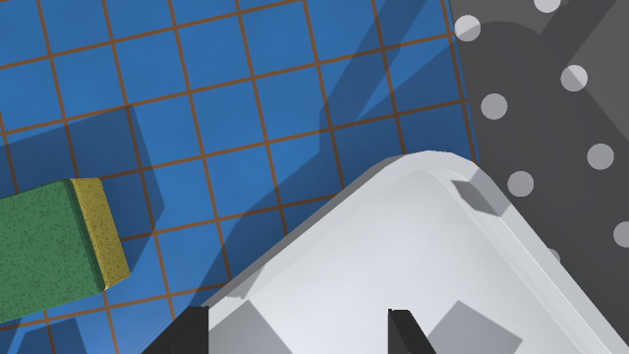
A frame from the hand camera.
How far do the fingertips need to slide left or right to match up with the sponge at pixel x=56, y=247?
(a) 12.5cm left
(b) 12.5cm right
a
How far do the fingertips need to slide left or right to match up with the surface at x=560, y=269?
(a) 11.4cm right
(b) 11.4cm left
a
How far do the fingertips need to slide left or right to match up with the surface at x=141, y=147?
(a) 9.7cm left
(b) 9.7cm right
a
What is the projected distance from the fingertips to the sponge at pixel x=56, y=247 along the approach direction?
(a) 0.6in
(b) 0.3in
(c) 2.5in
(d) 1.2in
d
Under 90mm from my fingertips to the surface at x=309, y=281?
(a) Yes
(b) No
a
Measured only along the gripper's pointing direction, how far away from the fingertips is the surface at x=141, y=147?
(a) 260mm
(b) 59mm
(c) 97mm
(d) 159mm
b
